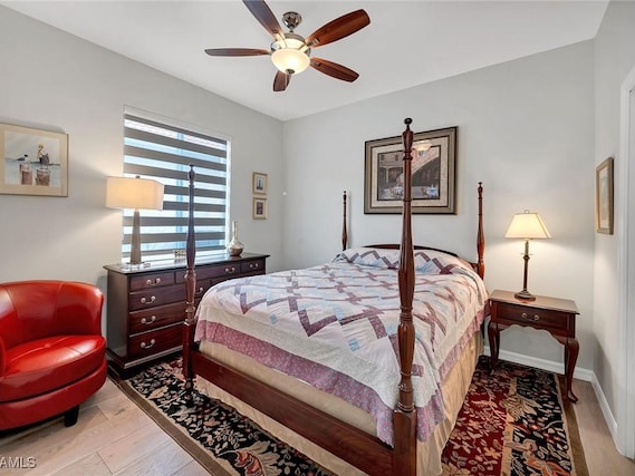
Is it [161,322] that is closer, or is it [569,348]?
[569,348]

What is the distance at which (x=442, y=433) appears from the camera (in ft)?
5.52

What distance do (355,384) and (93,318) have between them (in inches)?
80.7

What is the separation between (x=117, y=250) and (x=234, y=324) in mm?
1771

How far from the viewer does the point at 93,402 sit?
223cm

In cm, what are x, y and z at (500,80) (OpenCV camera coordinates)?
(184, -158, 305)

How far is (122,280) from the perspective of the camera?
8.56 feet

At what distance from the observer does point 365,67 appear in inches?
122

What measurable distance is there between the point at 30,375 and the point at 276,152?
3.80 meters

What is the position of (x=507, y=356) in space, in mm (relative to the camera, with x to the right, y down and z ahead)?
(1881, 1174, 3010)

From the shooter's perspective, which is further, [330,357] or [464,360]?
[464,360]

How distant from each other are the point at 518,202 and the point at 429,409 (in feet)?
7.89

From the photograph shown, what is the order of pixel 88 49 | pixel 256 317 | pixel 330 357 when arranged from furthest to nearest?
pixel 88 49
pixel 256 317
pixel 330 357

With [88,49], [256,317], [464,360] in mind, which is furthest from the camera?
[88,49]

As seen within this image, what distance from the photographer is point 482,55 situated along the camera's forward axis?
289cm

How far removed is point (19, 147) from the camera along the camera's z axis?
2346 millimetres

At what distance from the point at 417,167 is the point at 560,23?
1.61 metres

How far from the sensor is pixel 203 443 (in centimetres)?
184

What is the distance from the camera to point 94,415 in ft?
6.86

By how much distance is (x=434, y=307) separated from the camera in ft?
6.09

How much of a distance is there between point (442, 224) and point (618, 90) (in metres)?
1.74

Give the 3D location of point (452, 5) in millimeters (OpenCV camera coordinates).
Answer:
(985, -1701, 2213)

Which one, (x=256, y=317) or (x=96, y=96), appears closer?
(x=256, y=317)
